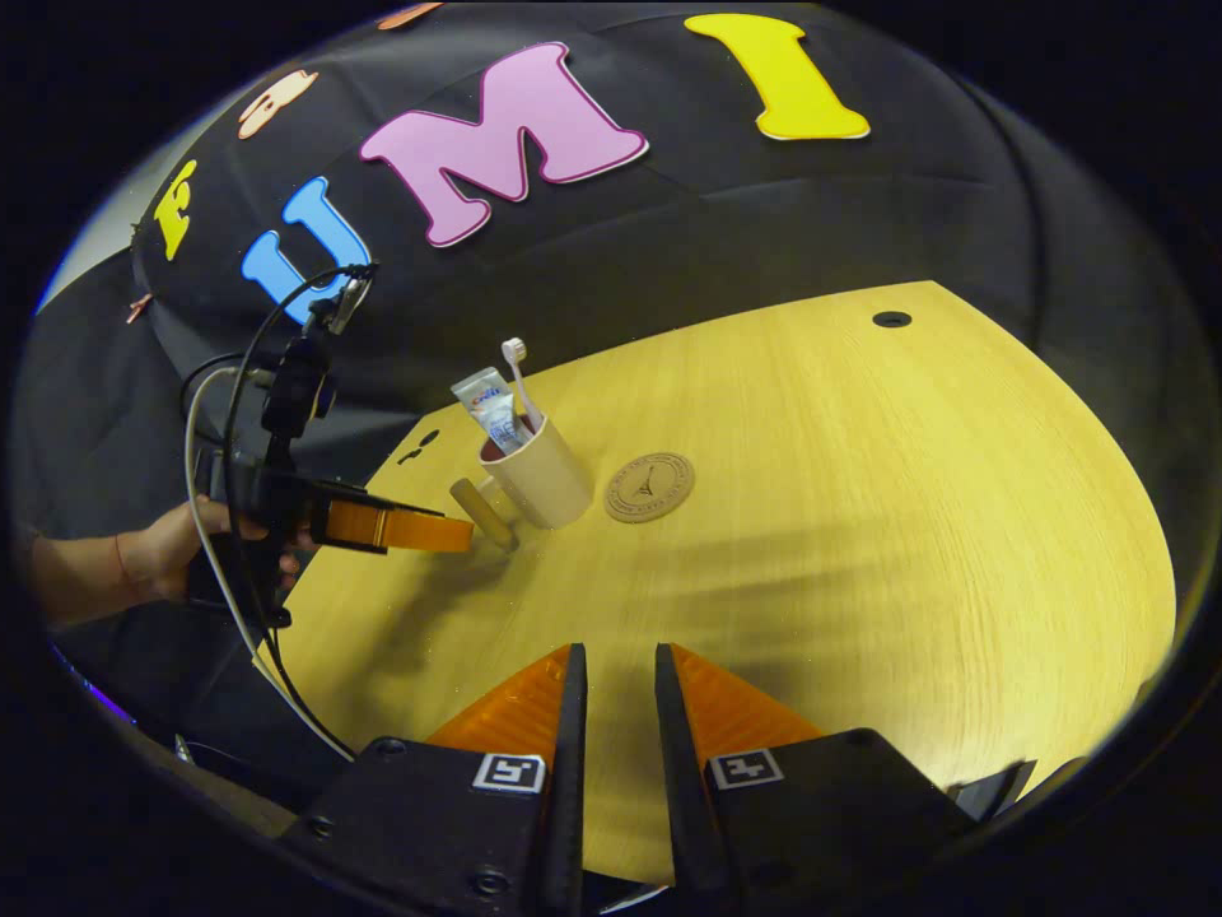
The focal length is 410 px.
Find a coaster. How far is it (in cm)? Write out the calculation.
Pixel: (651, 485)
Endpoints: (605, 505), (692, 470)
Apparent size = √((692 - 605)² + (505 - 470)²) = 94 px
Real size ≈ 9.0 cm
Depth = focal length × real size / apparent size = 410 × 9.0 / 94 = 39.3 cm
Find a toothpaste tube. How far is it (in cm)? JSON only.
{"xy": [480, 390], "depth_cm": 35.7}
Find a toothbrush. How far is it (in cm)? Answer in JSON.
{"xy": [514, 348], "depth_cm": 32.3}
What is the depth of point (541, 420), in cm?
37.4
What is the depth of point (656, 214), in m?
0.460
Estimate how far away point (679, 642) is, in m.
0.240
